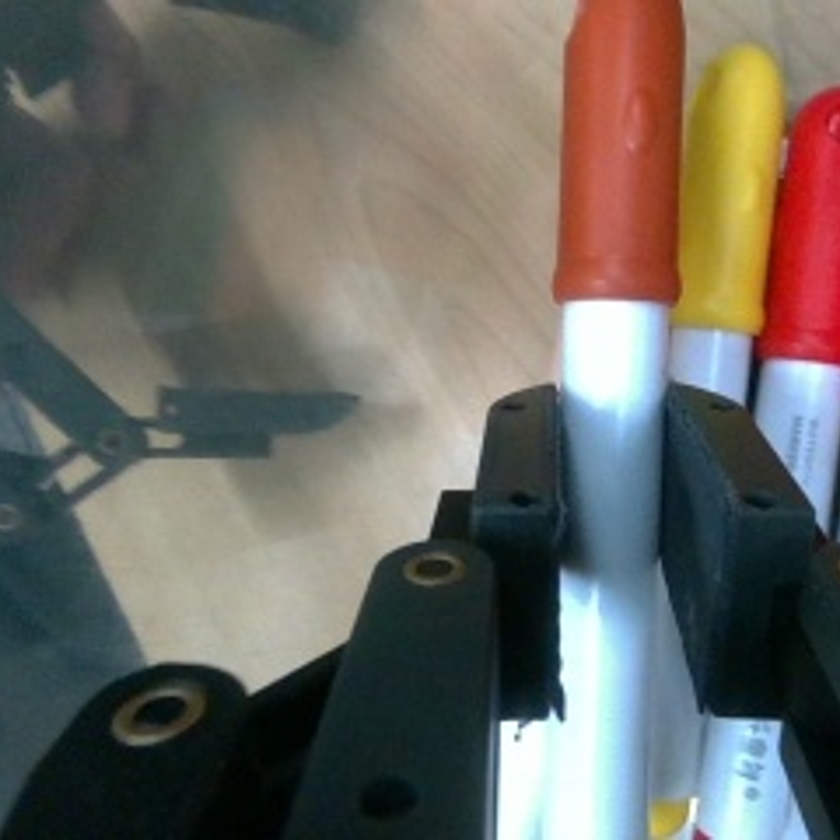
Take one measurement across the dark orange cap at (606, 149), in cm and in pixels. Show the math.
Real size ≈ 1.6 cm
Edges: (562, 148), (681, 152)
Size in pixels = √((681 - 562)² + (152 - 148)²) = 119 px
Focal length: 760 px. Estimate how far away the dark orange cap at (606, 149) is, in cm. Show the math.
Depth = focal length × real size / size in pixels = 760 × 1.6 / 119 = 10.2 cm
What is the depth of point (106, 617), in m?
0.211
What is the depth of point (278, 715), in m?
0.064
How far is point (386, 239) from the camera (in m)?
0.184
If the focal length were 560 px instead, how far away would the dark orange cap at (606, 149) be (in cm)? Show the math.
Depth = focal length × real size / size in pixels = 560 × 1.6 / 119 = 7.5 cm
